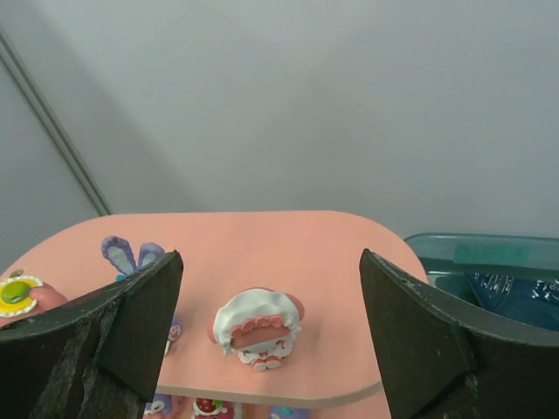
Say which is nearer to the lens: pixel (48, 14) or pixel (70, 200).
pixel (48, 14)
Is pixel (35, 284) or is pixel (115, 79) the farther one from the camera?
pixel (115, 79)
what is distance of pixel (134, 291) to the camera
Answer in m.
0.098 metres
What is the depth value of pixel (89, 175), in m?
0.907 metres
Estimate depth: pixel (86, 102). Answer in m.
0.757 metres
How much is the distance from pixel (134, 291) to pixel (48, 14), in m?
0.780 metres
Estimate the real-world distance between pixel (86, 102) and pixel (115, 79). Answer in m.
0.116 metres
